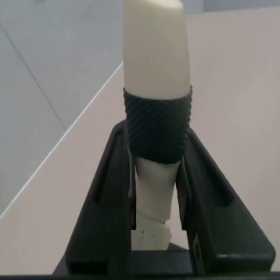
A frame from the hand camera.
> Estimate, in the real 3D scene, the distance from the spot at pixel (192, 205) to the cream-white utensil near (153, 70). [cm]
4.1 centimeters
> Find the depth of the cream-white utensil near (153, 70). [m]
0.066 meters
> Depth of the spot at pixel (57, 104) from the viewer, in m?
0.535 meters
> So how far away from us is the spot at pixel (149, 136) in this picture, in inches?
3.1 inches
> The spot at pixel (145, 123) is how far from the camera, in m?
0.075 meters
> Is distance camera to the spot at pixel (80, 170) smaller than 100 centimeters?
yes
